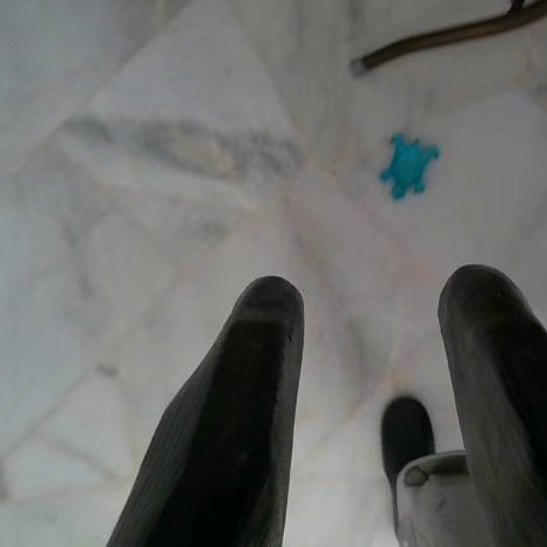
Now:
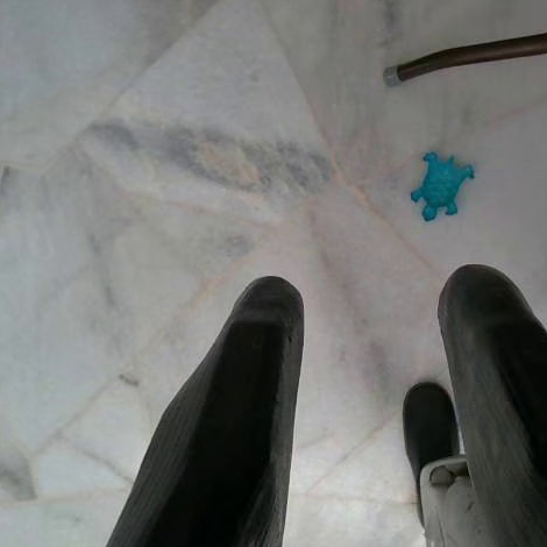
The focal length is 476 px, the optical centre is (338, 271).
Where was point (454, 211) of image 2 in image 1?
[421, 189]
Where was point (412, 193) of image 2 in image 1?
[381, 174]
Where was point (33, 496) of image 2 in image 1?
[6, 497]
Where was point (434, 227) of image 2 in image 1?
[403, 205]
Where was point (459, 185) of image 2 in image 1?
[424, 165]
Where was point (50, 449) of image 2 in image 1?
[24, 446]
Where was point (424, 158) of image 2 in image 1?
[391, 142]
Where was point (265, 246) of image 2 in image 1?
[241, 231]
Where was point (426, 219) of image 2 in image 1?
[395, 198]
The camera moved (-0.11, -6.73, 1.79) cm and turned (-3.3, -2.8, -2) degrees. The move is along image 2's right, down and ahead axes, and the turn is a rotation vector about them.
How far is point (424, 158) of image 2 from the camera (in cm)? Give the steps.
Match in image 1: (391, 142)
Lens distortion: small
Corrected for the turn = (391, 142) rotated by (3.3, 2.8, 2) degrees = (421, 113)
Disparity in y = 113 - 158 = -45 px
Pixels from centre = 113 - 271 = -158 px
Depth = (focal length * move down - pixels from centre * move ahead) / disparity = (476 * (-6.73) - (-158) * 1.79) / (-45) = (-3203.48 - (-282.82)) / (-45) = -2920.66 / (-45) = 64.9 cm
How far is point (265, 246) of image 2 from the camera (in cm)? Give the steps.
Match in image 1: (241, 231)
Lens distortion: small
Corrected for the turn = (241, 231) rotated by (3.3, 2.8, 2) degrees = (266, 201)
Disparity in y = 201 - 246 = -45 px
Pixels from centre = 201 - 271 = -70 px
Depth = (focal length * move down - pixels from centre * move ahead) / disparity = (476 * (-6.73) - (-70) * 1.79) / (-45) = (-3203.48 - (-125.3)) / (-45) = -3078.18 / (-45) = 68.4 cm
